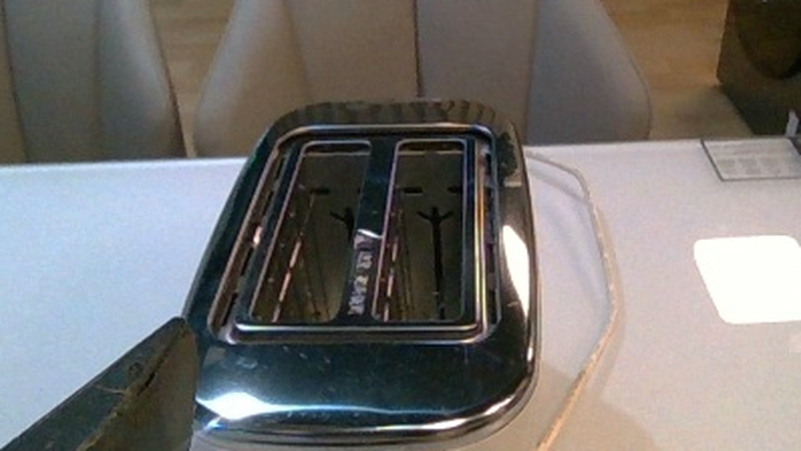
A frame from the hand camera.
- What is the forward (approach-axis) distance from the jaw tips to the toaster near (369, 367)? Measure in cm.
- 15.0 centimetres
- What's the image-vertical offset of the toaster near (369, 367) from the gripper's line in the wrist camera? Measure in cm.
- down: 14.6 centimetres
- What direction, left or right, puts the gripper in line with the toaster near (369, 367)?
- left
